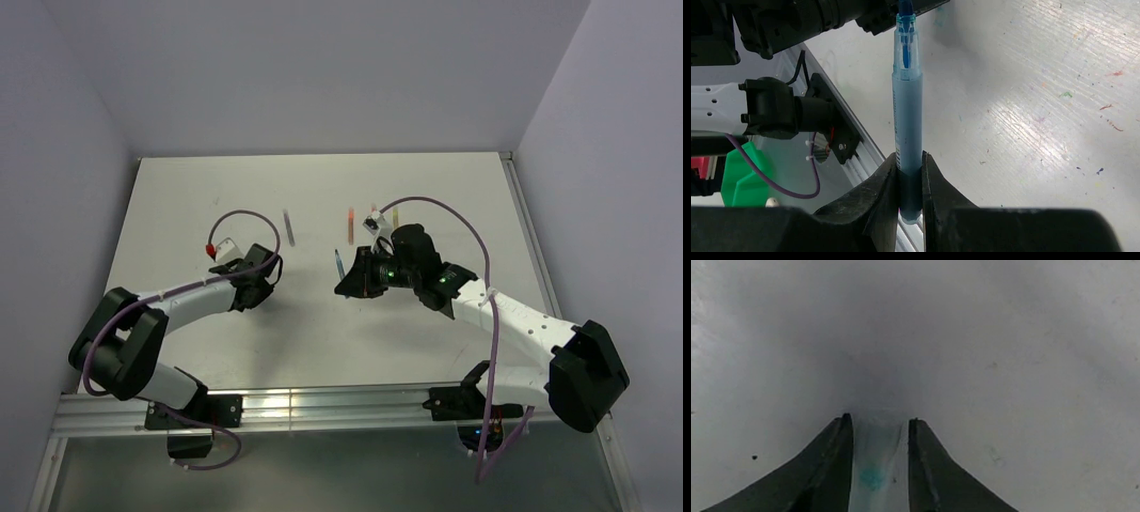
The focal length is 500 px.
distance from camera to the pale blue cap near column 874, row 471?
15.8 cm
